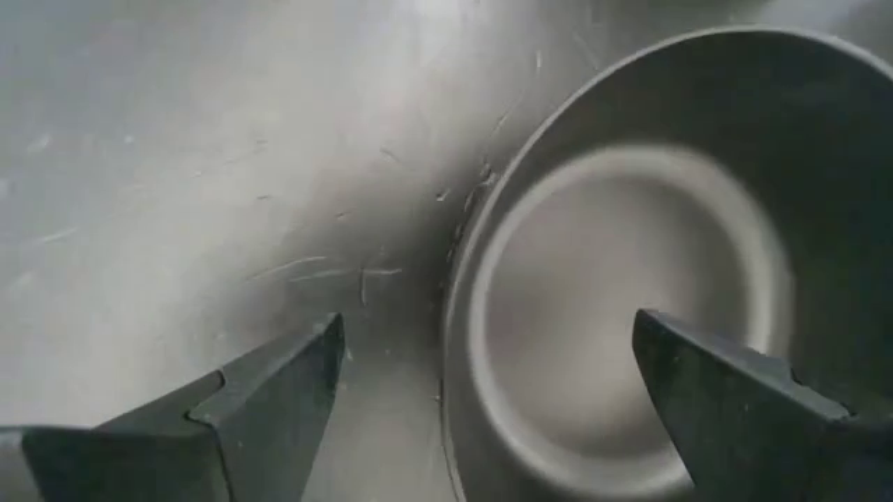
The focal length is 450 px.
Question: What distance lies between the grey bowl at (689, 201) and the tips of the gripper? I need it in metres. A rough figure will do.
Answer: Roughly 0.12 m.

